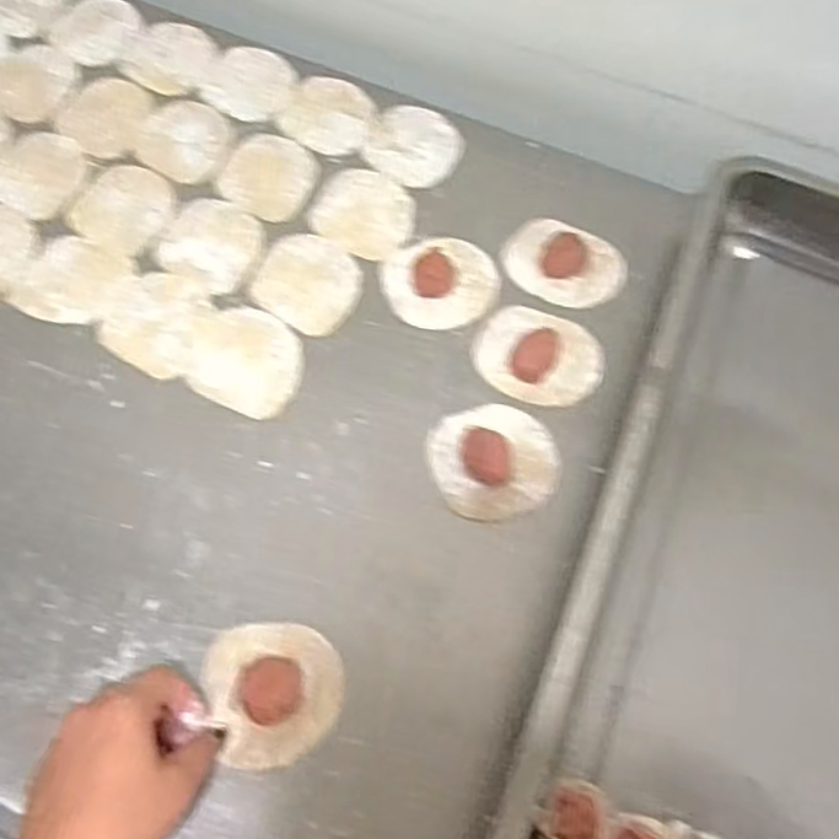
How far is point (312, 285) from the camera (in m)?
0.65
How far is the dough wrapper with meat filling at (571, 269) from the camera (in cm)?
66.3
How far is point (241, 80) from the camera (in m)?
0.76
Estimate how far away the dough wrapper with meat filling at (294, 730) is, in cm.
48.9
